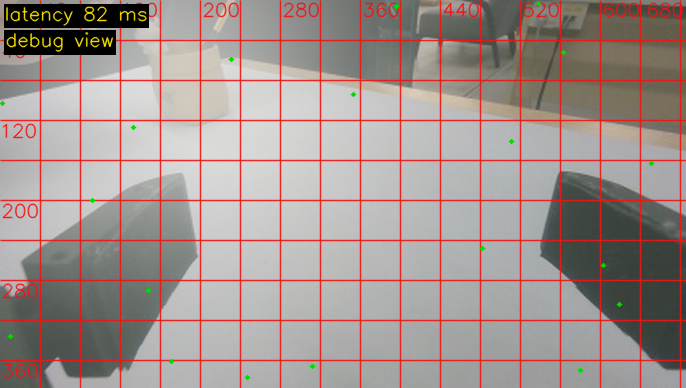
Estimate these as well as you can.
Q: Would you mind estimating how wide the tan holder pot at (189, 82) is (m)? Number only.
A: 0.074
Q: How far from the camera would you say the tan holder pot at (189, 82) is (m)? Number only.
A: 0.365
